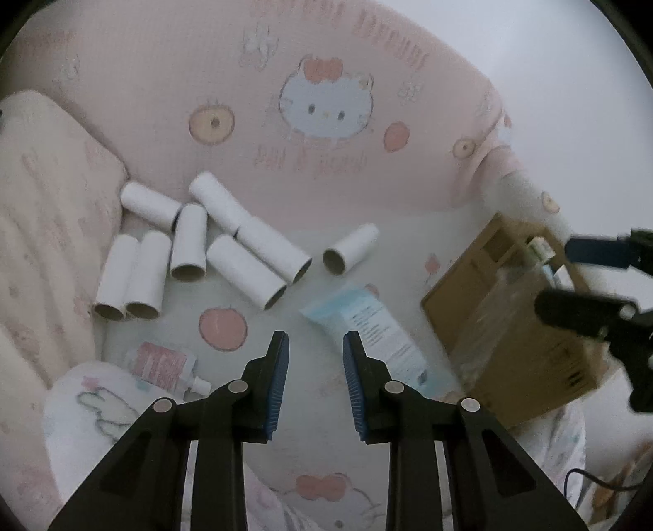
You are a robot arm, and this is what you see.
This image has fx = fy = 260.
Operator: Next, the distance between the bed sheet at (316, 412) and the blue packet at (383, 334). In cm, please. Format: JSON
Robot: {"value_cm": 11.5}
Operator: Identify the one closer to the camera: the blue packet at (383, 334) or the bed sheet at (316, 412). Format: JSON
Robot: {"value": "bed sheet"}
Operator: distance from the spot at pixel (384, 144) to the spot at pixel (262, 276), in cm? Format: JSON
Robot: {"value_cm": 34.0}
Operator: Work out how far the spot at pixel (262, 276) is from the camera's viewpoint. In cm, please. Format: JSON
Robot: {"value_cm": 28.8}
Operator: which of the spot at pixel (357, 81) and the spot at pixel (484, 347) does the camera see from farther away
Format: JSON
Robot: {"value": "spot at pixel (357, 81)"}
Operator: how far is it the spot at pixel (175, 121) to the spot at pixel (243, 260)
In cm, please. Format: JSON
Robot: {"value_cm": 23.8}
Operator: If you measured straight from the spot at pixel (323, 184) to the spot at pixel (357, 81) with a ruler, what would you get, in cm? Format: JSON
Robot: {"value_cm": 19.7}
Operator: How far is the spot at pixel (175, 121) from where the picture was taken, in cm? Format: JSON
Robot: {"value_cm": 27.9}
